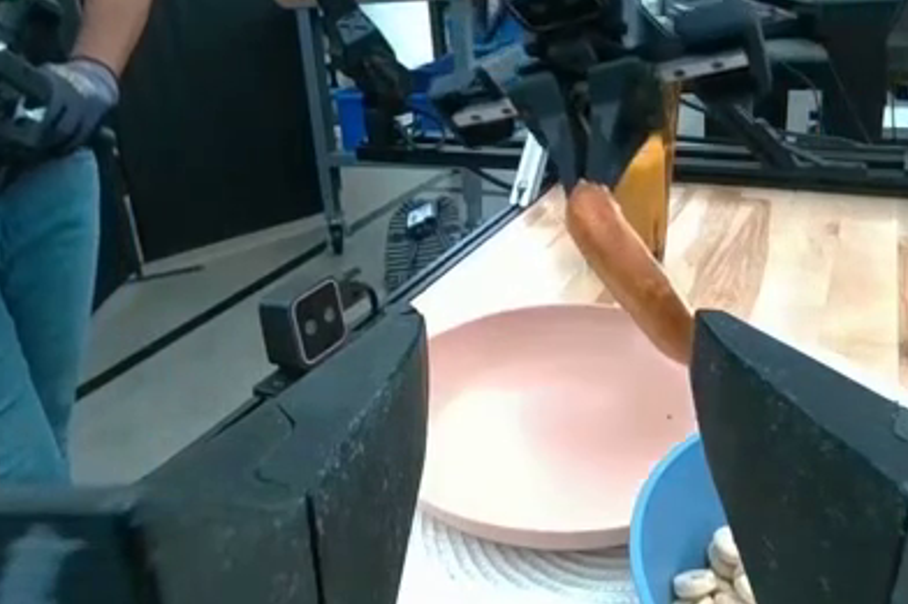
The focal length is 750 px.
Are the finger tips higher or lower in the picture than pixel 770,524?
Higher
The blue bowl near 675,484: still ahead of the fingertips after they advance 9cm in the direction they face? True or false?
True
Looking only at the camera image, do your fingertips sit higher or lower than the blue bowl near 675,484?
Higher
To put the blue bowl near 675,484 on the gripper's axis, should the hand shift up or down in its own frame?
Down
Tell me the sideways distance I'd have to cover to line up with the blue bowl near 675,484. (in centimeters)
Right by 6.0cm
